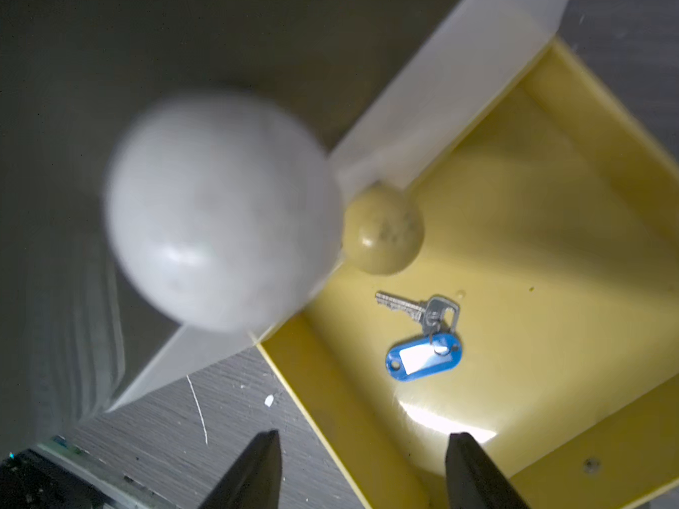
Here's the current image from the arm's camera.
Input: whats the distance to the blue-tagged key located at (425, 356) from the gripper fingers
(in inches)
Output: 4.9 in
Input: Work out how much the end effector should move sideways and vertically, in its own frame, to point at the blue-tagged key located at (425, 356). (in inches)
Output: 1.3 in right / 2.4 in down
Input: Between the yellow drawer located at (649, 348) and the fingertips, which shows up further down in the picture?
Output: the fingertips
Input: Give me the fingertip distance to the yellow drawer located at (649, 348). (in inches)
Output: 6.7 in
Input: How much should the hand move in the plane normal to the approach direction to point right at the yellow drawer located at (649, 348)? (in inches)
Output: 5.8 in right / 1.3 in down
